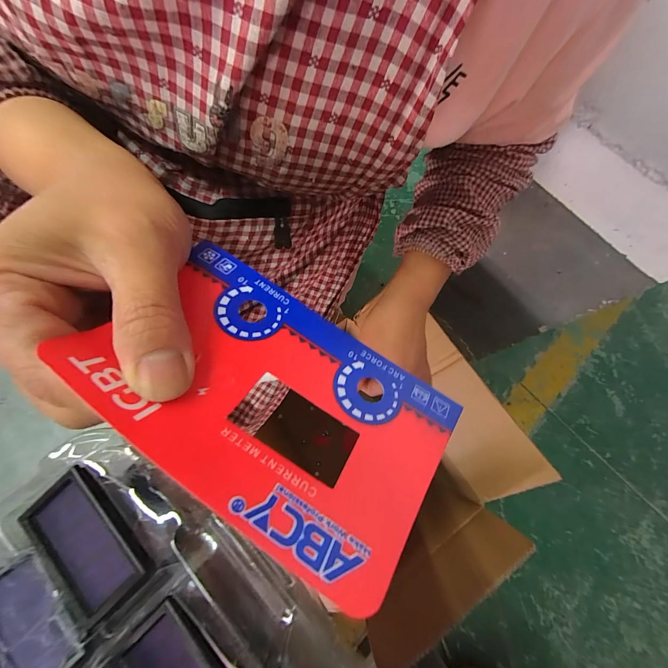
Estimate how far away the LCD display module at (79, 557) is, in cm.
10.1
